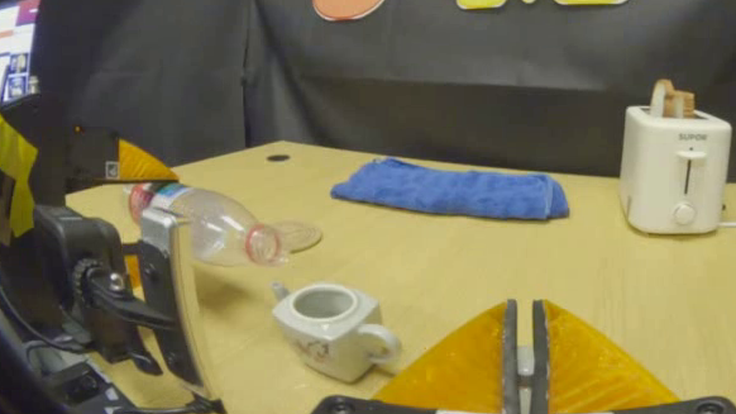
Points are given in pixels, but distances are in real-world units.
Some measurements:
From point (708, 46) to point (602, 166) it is 0.309 meters.
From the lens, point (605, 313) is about 0.293 meters away.
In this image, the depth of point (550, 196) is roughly 0.542 meters.
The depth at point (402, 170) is 0.702 meters.
